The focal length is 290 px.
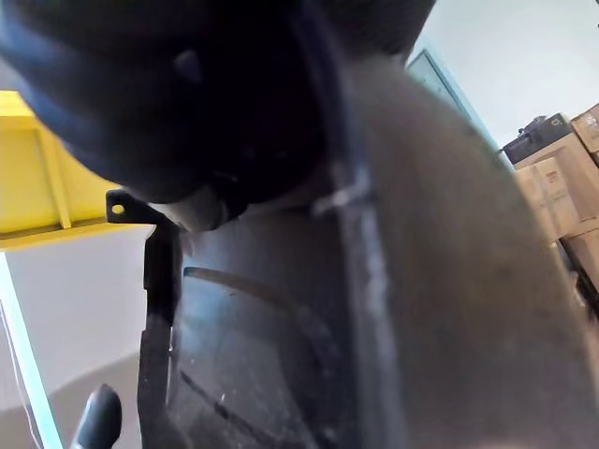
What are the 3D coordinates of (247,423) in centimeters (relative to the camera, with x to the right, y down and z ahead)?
(-1.1, 5.4, 8.7)

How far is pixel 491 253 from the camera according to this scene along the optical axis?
64 mm

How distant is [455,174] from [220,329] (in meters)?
0.079

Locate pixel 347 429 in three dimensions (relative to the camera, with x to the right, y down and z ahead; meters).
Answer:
(0.015, 0.045, 0.069)

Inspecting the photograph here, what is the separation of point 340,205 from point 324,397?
54 mm

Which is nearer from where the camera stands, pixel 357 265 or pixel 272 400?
pixel 357 265

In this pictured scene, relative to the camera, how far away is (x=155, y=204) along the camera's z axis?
76mm

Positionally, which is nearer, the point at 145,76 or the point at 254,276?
the point at 145,76

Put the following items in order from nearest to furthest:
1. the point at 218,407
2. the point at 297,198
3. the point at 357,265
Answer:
the point at 357,265, the point at 297,198, the point at 218,407

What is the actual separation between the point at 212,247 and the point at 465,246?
75 millimetres

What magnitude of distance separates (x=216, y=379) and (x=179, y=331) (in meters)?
0.031

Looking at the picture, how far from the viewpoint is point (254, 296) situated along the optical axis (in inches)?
3.32

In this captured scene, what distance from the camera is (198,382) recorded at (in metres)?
0.104

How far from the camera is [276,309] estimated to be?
76 millimetres

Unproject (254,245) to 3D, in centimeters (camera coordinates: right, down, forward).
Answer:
(-0.9, 0.2, 8.5)

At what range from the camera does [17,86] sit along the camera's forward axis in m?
0.061

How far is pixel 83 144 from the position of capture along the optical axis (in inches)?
2.49

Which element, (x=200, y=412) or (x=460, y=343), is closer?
(x=460, y=343)

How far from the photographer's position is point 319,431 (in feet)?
0.259

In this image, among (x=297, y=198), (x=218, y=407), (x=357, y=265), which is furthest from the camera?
(x=218, y=407)

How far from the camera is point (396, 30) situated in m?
0.066

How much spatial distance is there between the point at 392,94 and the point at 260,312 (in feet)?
0.202
